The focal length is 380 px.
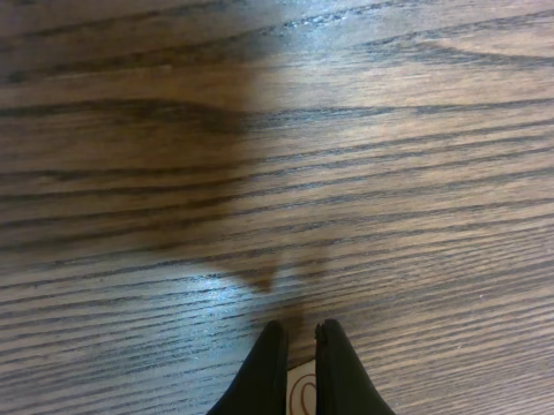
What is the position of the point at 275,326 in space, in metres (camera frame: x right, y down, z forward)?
(0.000, 0.028, 0.088)

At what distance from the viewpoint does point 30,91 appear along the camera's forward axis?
3.06 inches

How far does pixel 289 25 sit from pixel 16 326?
100 mm

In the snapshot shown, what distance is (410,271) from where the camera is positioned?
11.3 centimetres

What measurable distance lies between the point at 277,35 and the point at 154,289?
0.231 ft

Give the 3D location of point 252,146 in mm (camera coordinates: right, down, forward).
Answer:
(-6, -14, 90)

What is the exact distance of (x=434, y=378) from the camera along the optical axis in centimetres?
13.7

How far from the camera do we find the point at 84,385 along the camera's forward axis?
0.362 feet

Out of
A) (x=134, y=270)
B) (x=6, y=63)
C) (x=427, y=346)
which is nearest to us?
(x=6, y=63)

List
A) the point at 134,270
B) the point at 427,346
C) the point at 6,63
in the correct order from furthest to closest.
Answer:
1. the point at 427,346
2. the point at 134,270
3. the point at 6,63

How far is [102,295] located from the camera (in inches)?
3.91

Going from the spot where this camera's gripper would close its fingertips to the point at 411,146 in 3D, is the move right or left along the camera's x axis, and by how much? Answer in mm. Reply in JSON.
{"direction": "right", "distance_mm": 31}

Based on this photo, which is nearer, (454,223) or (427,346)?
(454,223)

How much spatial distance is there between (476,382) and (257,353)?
0.370 ft

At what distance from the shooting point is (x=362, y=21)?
8.2 cm

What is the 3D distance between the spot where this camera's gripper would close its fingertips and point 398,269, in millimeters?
40

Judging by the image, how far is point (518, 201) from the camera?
10.9cm

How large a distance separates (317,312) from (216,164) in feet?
0.183

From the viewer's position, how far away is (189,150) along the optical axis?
0.088 meters

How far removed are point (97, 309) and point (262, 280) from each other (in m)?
0.044

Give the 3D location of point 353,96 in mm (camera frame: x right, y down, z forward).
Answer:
(18, -27, 88)

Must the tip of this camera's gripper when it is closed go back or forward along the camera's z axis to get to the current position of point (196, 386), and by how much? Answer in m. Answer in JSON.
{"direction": "forward", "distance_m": 0.023}

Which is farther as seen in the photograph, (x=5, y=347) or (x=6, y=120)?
(x=5, y=347)

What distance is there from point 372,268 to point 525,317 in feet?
0.230

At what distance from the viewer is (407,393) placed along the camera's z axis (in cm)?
13.8

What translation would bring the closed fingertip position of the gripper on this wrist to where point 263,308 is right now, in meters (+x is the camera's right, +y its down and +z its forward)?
(-0.008, -0.004, 0.015)

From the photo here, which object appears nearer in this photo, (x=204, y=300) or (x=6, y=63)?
(x=6, y=63)
